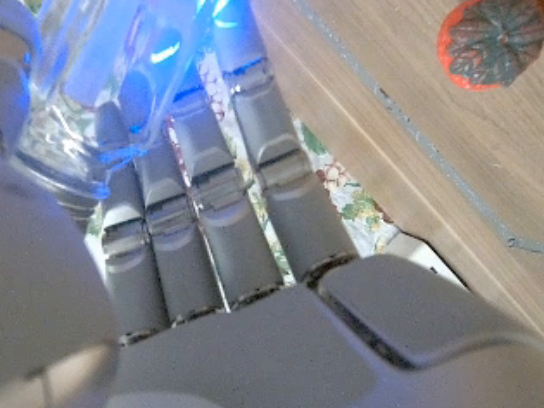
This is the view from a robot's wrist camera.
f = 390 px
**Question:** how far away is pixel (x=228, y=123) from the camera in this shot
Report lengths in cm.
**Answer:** ~61.3 cm

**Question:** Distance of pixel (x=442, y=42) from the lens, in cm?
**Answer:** ~21.7 cm

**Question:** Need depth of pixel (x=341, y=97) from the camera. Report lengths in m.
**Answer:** ~0.458 m

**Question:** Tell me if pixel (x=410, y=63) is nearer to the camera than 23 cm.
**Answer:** nope

